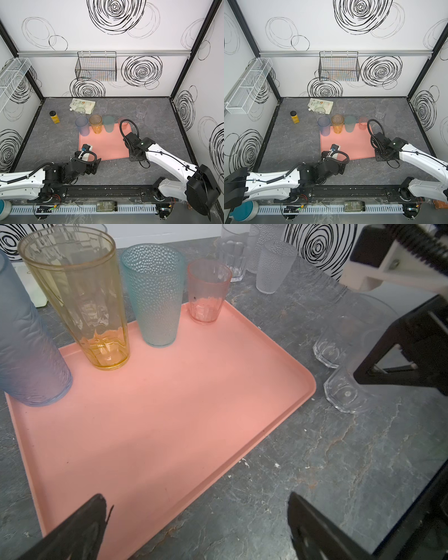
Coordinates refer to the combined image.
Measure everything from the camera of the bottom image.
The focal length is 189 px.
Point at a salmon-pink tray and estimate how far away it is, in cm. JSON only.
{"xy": [163, 442], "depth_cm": 23.4}
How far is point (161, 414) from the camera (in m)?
0.253
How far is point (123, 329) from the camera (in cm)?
24.6
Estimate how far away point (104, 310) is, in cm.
20.3
